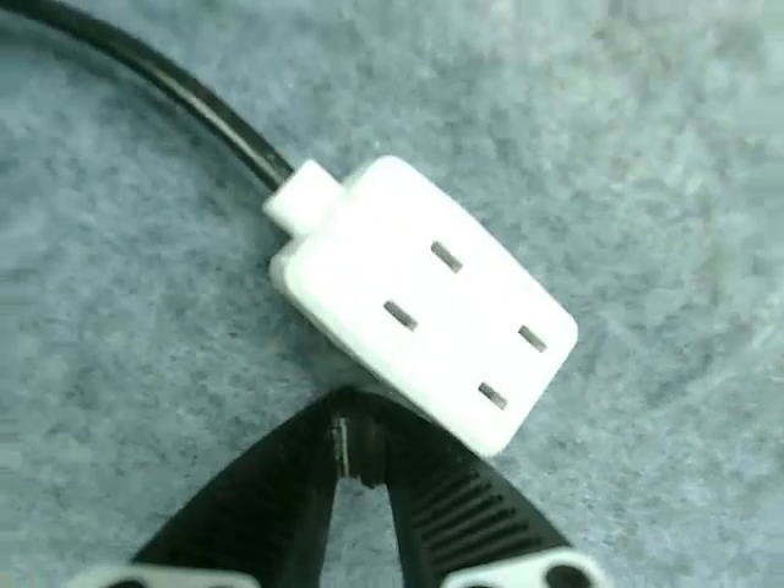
Planning a pinch grasp on the white outlet block: how wide is it in centimetres? Answer in JSON. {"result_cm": 2.8}
What's the distance between the white outlet block near x=423, y=308 and the grey counter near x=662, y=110 in centimetres? Answer in JSON. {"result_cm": 5.6}
What is the length of the white outlet block at its widest or tallest, whichever is longer in centimetres? Answer in JSON. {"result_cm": 5.2}
